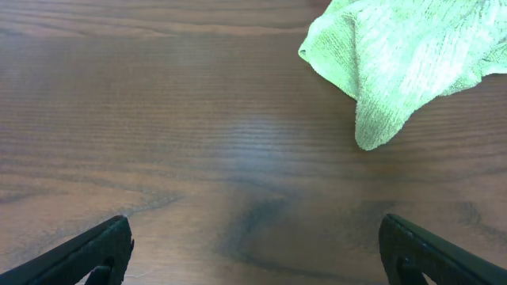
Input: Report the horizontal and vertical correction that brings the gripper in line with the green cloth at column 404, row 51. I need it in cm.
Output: 11.0 right and 5.4 up
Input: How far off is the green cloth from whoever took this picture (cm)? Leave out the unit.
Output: 18.5
